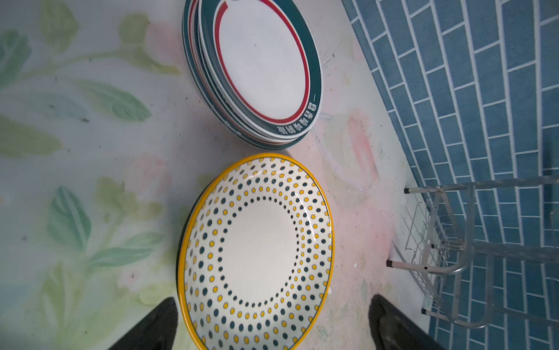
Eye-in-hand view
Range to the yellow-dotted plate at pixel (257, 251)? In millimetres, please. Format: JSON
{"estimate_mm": 256}
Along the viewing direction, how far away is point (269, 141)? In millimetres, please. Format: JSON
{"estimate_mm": 236}
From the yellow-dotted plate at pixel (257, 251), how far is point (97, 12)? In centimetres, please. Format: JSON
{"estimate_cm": 27}
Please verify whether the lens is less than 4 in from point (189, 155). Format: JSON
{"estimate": false}
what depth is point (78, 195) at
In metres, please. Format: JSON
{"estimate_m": 0.16}
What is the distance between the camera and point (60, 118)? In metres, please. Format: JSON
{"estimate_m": 0.15}
